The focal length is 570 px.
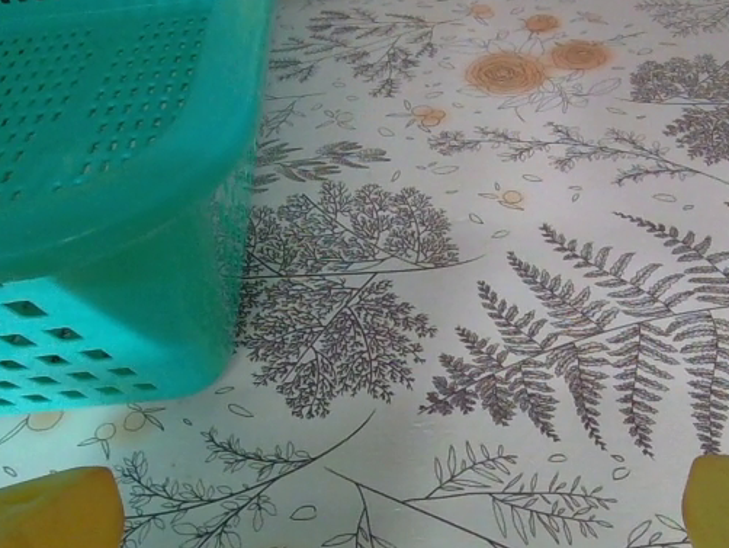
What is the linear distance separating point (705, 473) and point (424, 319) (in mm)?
112

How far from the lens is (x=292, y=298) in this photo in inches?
7.97

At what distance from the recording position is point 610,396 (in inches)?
6.48

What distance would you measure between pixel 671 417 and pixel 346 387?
0.317ft

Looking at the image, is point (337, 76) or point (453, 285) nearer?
point (453, 285)

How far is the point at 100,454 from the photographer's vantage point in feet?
0.56

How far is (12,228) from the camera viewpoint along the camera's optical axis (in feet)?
0.27

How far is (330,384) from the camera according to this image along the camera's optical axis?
0.18 m

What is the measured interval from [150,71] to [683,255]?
0.28 m

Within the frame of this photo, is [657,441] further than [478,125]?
No

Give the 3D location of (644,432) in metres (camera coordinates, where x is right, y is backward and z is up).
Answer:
(0.080, -0.156, -0.045)

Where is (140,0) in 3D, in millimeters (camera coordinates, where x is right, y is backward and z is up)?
(-141, -362, 172)

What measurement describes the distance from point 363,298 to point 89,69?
0.23m

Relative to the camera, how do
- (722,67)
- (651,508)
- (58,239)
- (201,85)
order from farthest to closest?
(722,67) > (651,508) > (201,85) > (58,239)

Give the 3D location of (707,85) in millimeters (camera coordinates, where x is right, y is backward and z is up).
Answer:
(163, -261, 90)

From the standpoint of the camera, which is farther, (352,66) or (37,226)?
(352,66)

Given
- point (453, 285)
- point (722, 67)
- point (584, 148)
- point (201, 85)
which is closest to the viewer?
point (201, 85)

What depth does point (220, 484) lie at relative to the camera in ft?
0.53

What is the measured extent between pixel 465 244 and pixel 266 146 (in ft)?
0.36

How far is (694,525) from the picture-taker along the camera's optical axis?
0.09 metres

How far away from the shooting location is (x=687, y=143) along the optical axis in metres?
0.23

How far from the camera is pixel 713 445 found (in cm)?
15.2

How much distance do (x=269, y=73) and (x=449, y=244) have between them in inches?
6.19
